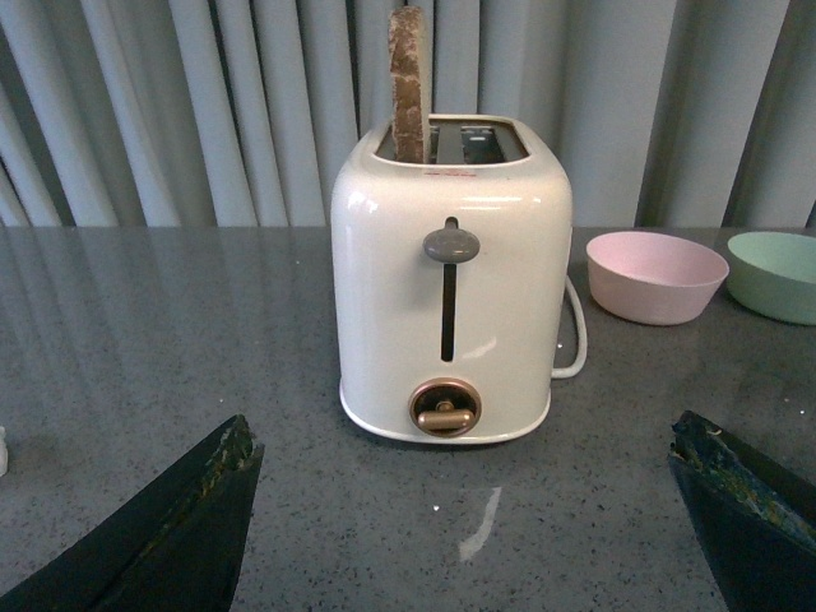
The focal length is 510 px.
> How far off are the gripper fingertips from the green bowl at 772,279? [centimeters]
Roughly 43.3 centimeters
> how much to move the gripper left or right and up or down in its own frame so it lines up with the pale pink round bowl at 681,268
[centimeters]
Right by 24.7 centimeters, down by 13.0 centimeters
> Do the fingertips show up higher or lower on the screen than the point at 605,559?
Higher
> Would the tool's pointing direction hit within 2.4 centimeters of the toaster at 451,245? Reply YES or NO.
YES
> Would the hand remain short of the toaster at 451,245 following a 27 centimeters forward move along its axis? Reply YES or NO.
NO
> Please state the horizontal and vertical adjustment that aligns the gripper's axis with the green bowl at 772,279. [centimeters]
Right by 29.3 centimeters, down by 11.5 centimeters
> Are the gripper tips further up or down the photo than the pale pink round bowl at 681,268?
Down
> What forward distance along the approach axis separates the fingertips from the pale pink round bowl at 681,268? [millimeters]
Roughly 351 millimeters
